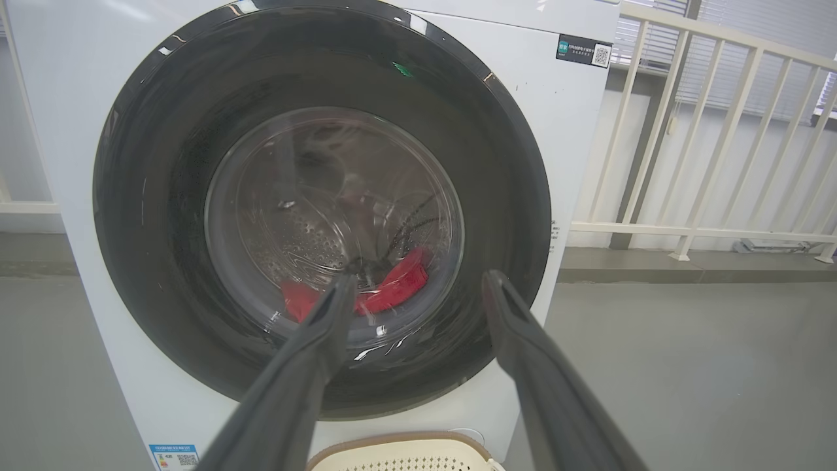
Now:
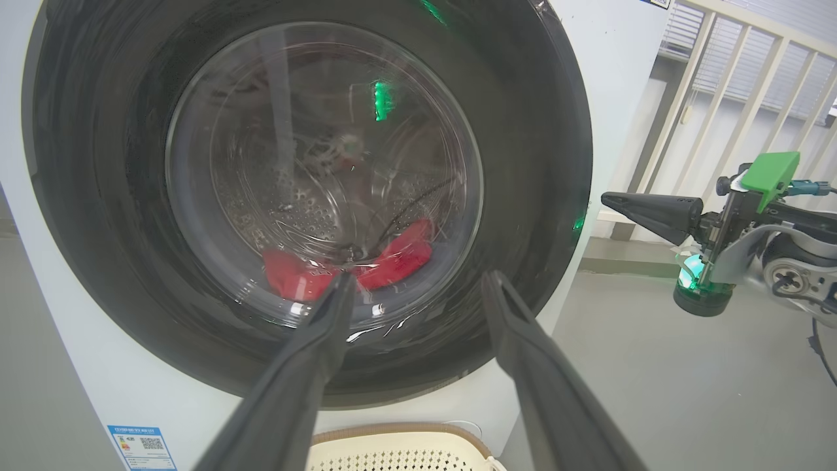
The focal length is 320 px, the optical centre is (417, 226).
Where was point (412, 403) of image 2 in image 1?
[417, 413]
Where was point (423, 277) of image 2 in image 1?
[419, 300]
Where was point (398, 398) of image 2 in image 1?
[402, 407]
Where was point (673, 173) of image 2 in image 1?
[664, 180]
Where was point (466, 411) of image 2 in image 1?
[467, 418]
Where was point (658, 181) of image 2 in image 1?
[650, 189]
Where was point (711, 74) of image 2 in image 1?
[692, 86]
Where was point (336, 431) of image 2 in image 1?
[347, 442]
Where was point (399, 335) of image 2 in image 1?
[398, 353]
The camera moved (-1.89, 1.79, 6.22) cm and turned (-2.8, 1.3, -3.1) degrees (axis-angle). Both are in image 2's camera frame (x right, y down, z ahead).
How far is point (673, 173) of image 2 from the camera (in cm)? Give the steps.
Same point in image 1: (664, 180)
Lens distortion: small
With the camera's turn undone = (664, 180) rotated by (2.8, -1.3, 3.1) degrees = (657, 178)
Shift in x = 657 - 673 = -16 px
Pixels from centre = 657 - 417 = 240 px
Depth = (focal length · move right - pixels from centre · move ahead) / shift = (320 · (-1.89) - 240 · 6.22) / (-16) = (-604.8 - 1492.8) / (-16) = -2097.6 / (-16) = 131.1 cm
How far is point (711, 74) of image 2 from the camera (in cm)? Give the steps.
Same point in image 1: (692, 86)
Lens distortion: too large to triangulate
Depth by eye ≈ 107.9 cm
